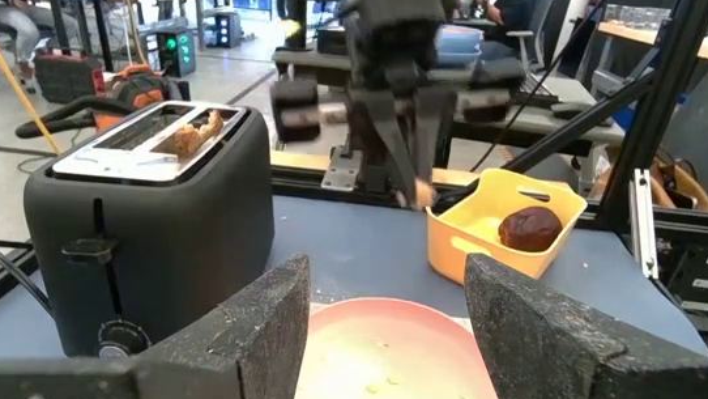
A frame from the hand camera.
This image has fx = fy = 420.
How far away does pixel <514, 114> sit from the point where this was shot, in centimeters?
95.8 centimeters
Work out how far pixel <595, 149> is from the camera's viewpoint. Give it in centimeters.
90.5 centimeters
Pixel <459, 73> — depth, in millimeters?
332 millimeters
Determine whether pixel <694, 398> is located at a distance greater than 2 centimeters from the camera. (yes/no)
Yes
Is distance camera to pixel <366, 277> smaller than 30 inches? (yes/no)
Yes
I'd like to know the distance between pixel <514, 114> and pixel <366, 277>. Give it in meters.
0.644 meters
